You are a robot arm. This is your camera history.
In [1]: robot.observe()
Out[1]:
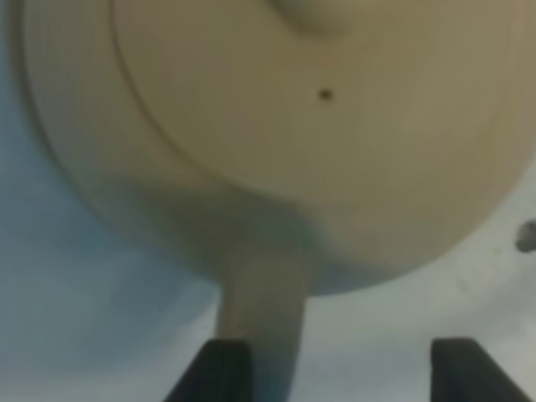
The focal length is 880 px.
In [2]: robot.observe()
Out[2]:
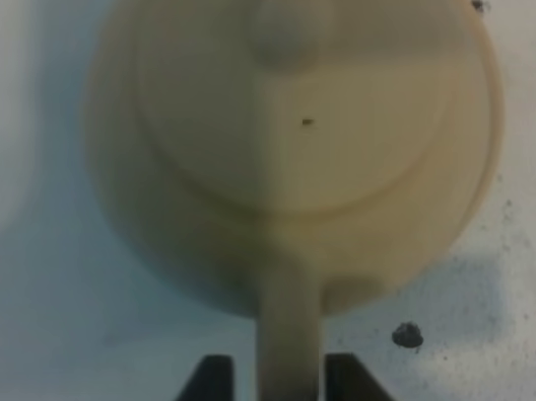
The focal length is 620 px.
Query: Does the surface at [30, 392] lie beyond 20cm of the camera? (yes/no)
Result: No.
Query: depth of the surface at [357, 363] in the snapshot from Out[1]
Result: 20.1cm.
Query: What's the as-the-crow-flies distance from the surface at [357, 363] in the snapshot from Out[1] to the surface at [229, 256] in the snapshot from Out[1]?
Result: 4.2cm.
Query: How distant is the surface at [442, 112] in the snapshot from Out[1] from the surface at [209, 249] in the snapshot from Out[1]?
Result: 5.5cm.
